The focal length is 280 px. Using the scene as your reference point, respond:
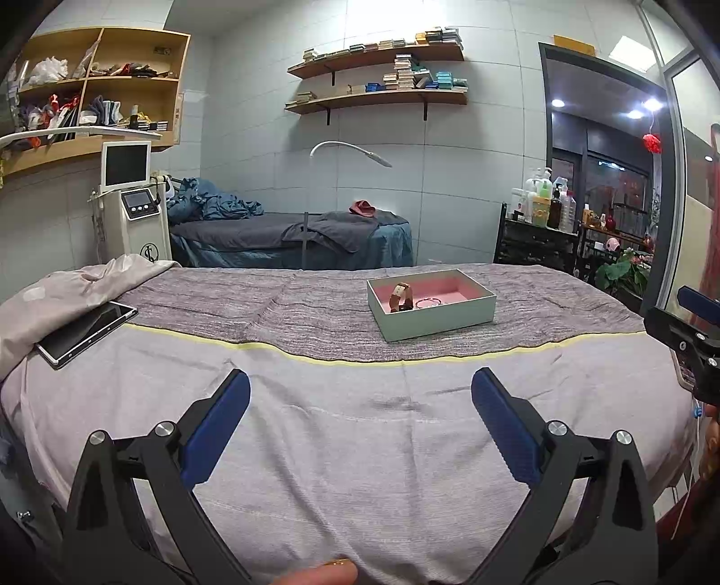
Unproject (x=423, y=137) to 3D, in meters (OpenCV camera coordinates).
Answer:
(0.383, -0.911, 1.444)

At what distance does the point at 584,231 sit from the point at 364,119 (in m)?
4.002

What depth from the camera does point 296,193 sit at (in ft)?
6.419

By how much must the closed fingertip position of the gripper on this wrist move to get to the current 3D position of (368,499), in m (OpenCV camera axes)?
(0.008, 0.135, 0.046)

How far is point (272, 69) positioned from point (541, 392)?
2615mm

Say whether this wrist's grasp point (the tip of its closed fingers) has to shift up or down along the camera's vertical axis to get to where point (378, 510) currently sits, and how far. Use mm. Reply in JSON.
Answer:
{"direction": "down", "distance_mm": 139}

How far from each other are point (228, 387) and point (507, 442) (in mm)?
100

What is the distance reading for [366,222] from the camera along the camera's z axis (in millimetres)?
1167

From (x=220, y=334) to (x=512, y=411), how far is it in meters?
0.428

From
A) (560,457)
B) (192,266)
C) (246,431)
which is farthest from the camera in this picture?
(192,266)

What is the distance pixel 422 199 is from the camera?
157.5 cm

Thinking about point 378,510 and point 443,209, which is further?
point 443,209

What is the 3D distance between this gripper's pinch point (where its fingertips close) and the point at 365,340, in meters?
0.298

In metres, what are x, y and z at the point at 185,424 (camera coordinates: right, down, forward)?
(-0.053, 0.041, 0.065)

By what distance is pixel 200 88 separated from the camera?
6.582ft

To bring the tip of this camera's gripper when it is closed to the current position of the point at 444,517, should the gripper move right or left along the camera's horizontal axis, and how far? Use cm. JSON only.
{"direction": "right", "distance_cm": 6.7}

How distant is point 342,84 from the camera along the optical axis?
1.525 metres

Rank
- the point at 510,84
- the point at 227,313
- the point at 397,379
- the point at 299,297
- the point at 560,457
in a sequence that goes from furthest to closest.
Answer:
the point at 510,84
the point at 299,297
the point at 227,313
the point at 397,379
the point at 560,457

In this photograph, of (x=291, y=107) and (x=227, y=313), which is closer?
(x=227, y=313)

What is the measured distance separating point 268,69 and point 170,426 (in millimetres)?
2630

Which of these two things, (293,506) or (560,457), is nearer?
(560,457)

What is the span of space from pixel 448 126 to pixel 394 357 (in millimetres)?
1513

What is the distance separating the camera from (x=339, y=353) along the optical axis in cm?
39.0

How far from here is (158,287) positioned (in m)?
0.559

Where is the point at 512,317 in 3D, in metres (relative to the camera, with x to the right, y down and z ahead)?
(0.277, 0.048, 0.443)

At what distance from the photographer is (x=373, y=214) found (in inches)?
48.18

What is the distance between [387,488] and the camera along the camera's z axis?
0.187 meters
